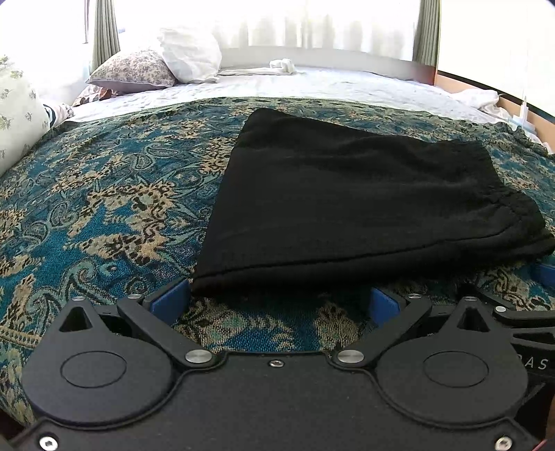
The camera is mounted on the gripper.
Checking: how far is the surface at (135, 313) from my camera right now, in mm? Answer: 75 mm.
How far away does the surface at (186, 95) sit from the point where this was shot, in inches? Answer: 26.4 in.
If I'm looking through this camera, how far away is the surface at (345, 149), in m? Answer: 0.256 m.
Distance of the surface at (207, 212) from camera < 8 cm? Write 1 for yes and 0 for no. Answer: 0
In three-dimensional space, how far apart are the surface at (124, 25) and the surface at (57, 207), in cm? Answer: 174.3 cm.
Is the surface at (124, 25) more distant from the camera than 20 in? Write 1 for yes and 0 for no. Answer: 1
